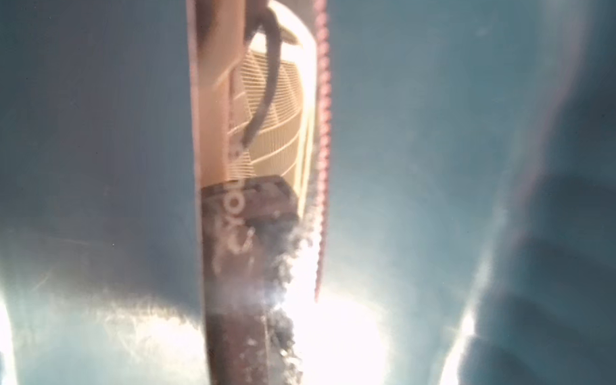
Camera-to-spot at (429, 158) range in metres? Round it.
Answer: Approximately 0.12 m
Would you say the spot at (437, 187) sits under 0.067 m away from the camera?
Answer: No
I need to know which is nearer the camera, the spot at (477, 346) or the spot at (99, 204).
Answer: The spot at (99, 204)
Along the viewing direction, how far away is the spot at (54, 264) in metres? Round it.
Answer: Approximately 0.10 m
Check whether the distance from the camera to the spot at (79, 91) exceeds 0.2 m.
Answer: No
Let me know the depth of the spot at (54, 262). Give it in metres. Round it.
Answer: Approximately 0.10 m
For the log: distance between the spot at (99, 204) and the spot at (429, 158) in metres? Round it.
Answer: Approximately 0.08 m
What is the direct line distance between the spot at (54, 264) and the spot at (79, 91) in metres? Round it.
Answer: Approximately 0.04 m
